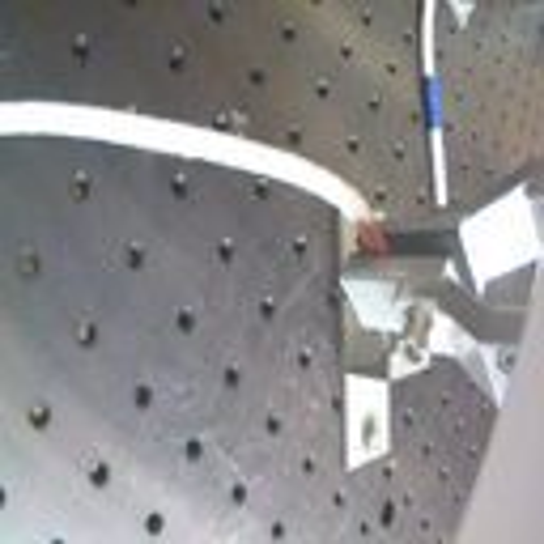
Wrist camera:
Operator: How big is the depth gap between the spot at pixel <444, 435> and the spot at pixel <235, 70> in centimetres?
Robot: about 8.4 cm
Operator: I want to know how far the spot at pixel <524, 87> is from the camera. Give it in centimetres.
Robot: about 35.9 cm
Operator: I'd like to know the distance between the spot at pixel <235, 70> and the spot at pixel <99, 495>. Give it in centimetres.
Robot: about 13.3 cm
